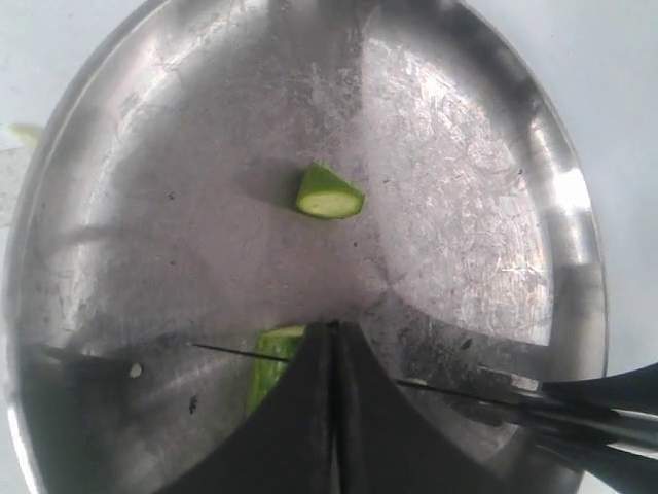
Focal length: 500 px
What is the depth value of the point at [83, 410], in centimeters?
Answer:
Somewhere near 14.0cm.
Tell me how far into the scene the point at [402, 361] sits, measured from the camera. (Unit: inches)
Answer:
I'd say 7.8in.
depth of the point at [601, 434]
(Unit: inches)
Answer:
Around 7.8in.
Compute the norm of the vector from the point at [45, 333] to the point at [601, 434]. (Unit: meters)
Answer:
Roughly 0.198m.
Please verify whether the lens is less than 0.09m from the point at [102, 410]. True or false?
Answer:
false
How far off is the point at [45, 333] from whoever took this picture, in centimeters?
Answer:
Close to 13.7cm.
